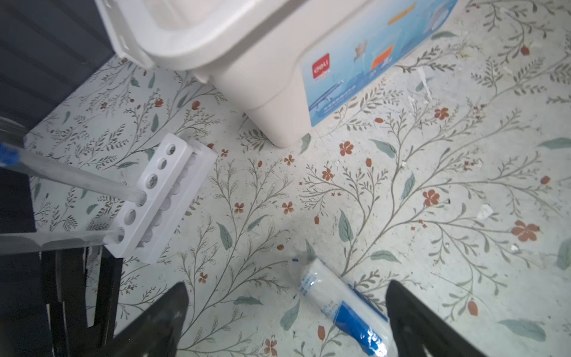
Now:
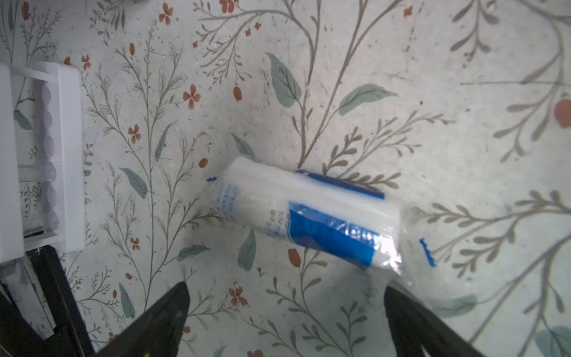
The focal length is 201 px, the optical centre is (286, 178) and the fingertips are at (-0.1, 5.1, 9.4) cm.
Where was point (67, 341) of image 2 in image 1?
[97, 337]
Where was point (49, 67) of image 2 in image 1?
[203, 148]
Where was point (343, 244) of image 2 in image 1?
[363, 337]
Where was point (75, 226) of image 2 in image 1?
[158, 245]
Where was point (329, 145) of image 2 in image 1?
[361, 272]
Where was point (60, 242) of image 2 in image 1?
[143, 253]
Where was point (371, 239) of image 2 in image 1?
[377, 340]
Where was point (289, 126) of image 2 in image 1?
[341, 251]
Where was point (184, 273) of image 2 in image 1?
[234, 314]
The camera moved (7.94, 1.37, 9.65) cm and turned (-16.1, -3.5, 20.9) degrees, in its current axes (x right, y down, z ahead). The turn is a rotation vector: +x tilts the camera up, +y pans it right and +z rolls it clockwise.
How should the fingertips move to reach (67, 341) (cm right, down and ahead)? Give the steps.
In image 1: (97, 337)
Lens distortion: small
Corrected for the turn = (97, 337) rotated by (16.1, 3.5, -20.9) degrees = (193, 297)
Shift in x = 193 - 67 = 126 px
Pixels from centre = 193 - 286 = -93 px
Depth = (focal length · move right - pixels from centre · move ahead) / shift = (201 · 7.94 - (-93) · 9.65) / 126 = (1595.94 - (-897.45)) / 126 = 2493.39 / 126 = 19.8 cm
Right of the camera ≈ -21.7 cm
Down from the camera ≈ 15.1 cm
From the fingertips = (right, down, depth) - fingertips = (-21.7, 15.1, 19.8) - (-0.1, 5.1, 9.4) = (-21.6, 10.0, 10.4) cm
Between the fingers? no
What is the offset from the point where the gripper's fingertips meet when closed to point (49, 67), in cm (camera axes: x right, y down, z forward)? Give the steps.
In image 1: (203, 148)
Lens distortion: small
Corrected for the turn = (203, 148) rotated by (16.1, 3.5, -20.9) degrees = (196, 121)
Shift in x = 196 - 49 = 147 px
Pixels from centre = 196 - 286 = -90 px
Depth = (focal length · move right - pixels from centre · move ahead) / shift = (201 · 7.94 - (-90) · 9.65) / 147 = (1595.94 - (-868.5)) / 147 = 2464.44 / 147 = 16.8 cm
Right of the camera ≈ -19.9 cm
Down from the camera ≈ -8.7 cm
From the fingertips = (right, down, depth) - fingertips = (-19.9, -8.7, 16.8) - (-0.1, 5.1, 9.4) = (-19.8, -13.8, 7.4) cm
Between the fingers? no
